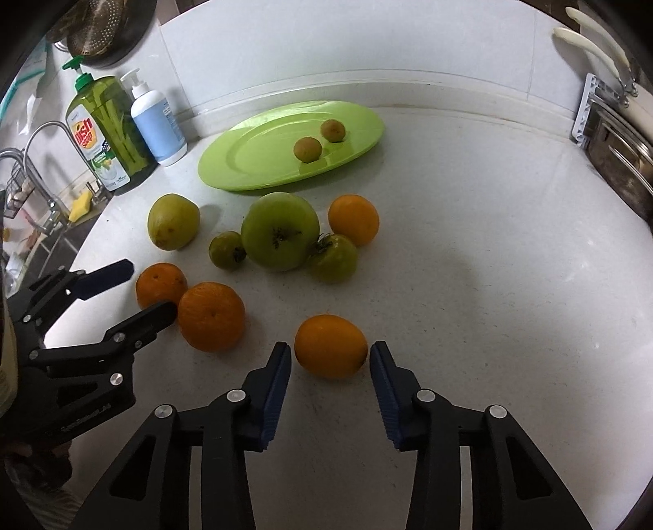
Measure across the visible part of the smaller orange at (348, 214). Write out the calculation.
Real span ≈ 3.4 cm
Opposite edges: (331, 204), (377, 231)
Apparent span = √((377 − 331)² + (231 − 204)²) = 53 px
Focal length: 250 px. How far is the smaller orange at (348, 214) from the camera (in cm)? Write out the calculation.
Depth = focal length × real span ÷ apparent span = 250 × 3.4 ÷ 53 = 16.0 cm
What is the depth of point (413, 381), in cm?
8.5
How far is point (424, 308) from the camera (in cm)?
14.1
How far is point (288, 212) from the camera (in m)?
0.14
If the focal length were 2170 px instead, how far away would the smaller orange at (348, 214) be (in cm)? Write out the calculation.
Depth = focal length × real span ÷ apparent span = 2170 × 3.4 ÷ 53 = 139.2 cm
